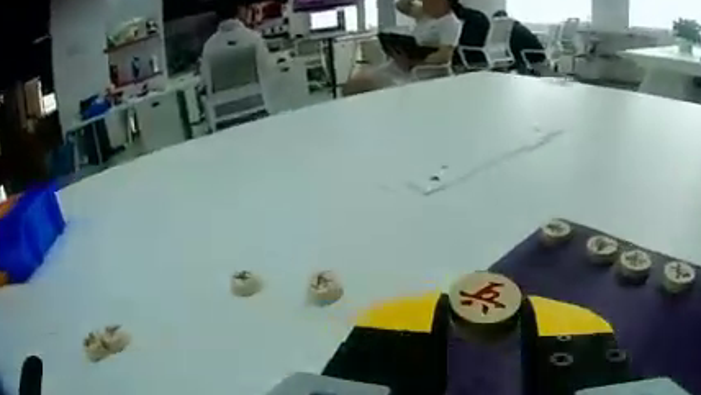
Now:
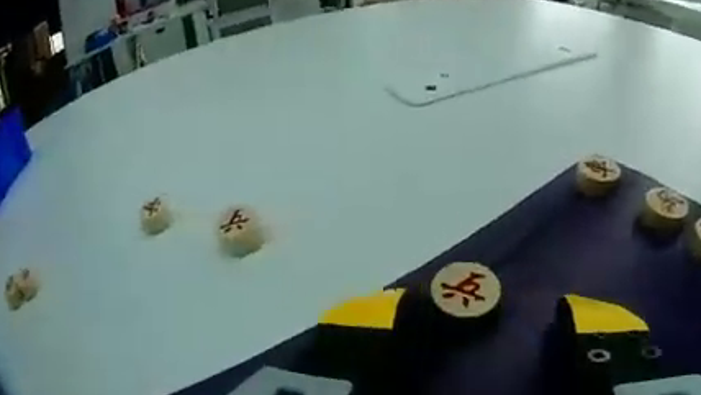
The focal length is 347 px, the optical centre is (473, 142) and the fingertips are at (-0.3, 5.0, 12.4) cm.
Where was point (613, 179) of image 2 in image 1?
[564, 235]
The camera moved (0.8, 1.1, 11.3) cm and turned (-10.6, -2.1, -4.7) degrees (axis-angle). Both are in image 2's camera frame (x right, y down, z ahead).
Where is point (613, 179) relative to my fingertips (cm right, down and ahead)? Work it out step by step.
In image 1: (564, 235)
Lens distortion: small
Corrected for the turn = (564, 235) rotated by (10.6, 2.1, 4.7) degrees = (569, 177)
Disparity in x = 569 − 613 = -44 px
Pixels from centre = 569 − 473 = 96 px
Depth = (focal length × move right − pixels from centre × move ahead) ÷ disparity = (347 × 0.8 − 96 × 11.3) ÷ (-44) = (277.6 − 1084.8) ÷ (-44) = -807.2 ÷ (-44) = 18.3 cm
Right of the camera ≈ 7.8 cm
Down from the camera ≈ 2.1 cm
Offset = (right, down, depth) − fingertips = (7.8, 2.1, 18.3) − (-0.3, 5.0, 12.4) = (8.1, -2.9, 5.9) cm
Between the fingers? no
